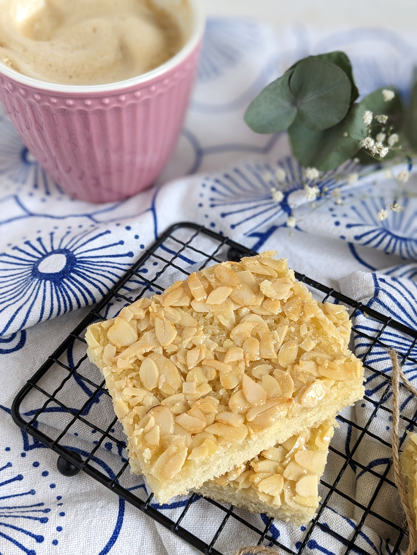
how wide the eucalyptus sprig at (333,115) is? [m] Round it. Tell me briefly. The estimated width of the eucalyptus sprig at (333,115) is 0.08 m.
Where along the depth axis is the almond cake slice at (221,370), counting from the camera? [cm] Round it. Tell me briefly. The almond cake slice at (221,370) sits 32 cm from the camera.
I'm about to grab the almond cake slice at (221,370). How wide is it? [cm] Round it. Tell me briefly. For the almond cake slice at (221,370), the width is 8 cm.
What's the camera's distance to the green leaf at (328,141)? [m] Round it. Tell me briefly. Along the camera's viewing axis, the green leaf at (328,141) is 0.39 m out.
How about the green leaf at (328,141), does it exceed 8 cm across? no
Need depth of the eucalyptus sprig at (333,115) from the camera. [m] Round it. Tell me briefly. The camera is separated from the eucalyptus sprig at (333,115) by 0.38 m.
